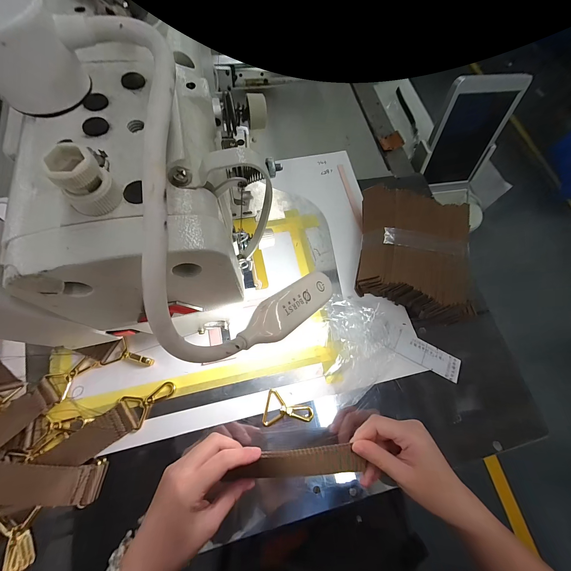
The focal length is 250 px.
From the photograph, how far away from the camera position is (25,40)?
102 mm

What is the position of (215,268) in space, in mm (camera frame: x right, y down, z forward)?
(-36, -8, 129)

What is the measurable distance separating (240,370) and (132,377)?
0.14m

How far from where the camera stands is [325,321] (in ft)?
1.19

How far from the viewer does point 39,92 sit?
11.5 cm

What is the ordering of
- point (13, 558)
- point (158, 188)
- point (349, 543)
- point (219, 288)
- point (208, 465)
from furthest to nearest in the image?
point (349, 543) > point (13, 558) > point (208, 465) > point (219, 288) > point (158, 188)

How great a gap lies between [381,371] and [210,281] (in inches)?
11.59

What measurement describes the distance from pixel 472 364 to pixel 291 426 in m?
0.27

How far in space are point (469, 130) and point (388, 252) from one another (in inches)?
15.52

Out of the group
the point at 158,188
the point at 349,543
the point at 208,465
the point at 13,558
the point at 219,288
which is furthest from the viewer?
the point at 349,543

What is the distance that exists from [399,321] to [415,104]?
626 millimetres

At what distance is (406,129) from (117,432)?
871 mm

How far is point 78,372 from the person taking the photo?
0.32 metres

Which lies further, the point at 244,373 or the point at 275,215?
the point at 275,215

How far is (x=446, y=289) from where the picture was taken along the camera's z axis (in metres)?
0.33

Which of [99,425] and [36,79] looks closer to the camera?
[36,79]

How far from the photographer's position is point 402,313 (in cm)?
38.5

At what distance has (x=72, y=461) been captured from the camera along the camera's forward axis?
0.934ft

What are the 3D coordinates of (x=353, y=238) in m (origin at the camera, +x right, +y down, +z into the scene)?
(0.112, -0.077, 0.419)

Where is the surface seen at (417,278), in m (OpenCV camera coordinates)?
(0.171, -0.009, 0.328)

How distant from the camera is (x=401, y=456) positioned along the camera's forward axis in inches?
10.43

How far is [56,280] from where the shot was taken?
0.353 feet
